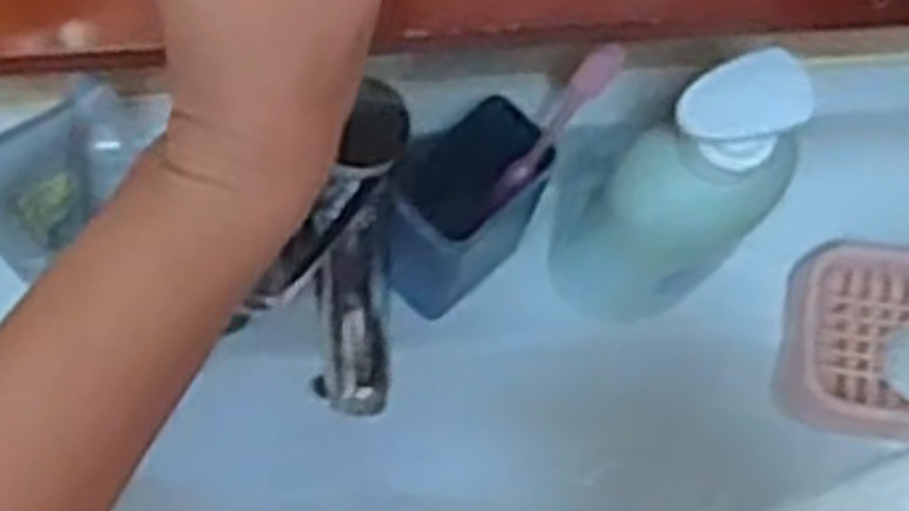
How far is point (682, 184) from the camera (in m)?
0.641
